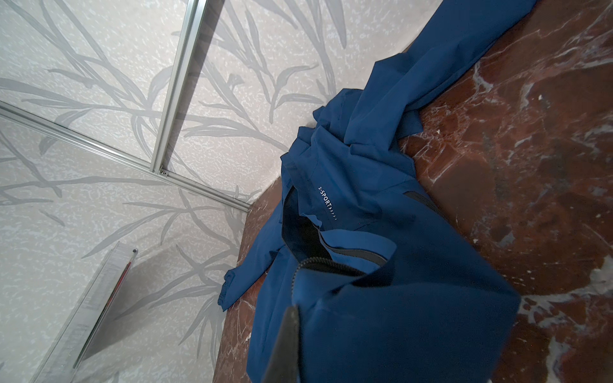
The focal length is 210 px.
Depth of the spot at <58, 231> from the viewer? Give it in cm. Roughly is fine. 63 centimetres
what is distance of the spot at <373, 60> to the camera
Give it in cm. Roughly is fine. 51 centimetres
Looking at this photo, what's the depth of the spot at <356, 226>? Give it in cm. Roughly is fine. 29 centimetres
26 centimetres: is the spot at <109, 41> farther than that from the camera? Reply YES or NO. YES
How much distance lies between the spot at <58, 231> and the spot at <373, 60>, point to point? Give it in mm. 979 millimetres
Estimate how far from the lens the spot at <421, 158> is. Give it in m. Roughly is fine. 0.33 metres
